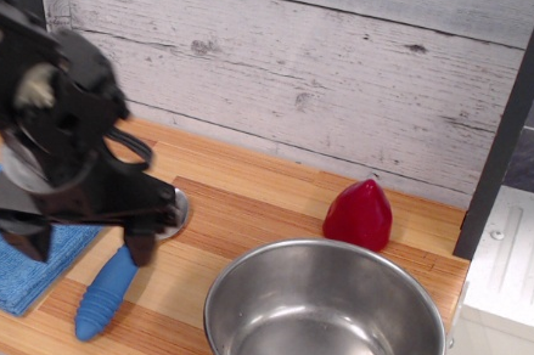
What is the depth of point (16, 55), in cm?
22.0
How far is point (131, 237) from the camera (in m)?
0.36
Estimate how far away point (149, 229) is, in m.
0.35
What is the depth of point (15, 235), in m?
0.37
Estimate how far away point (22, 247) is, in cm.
38.3
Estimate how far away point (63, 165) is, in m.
0.30
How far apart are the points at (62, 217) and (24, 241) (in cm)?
3.8
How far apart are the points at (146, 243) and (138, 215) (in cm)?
1.7
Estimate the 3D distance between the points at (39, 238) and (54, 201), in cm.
6.9
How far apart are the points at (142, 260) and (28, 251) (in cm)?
6.0
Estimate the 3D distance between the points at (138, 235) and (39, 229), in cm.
6.6
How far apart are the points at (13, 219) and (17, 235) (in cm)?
0.8
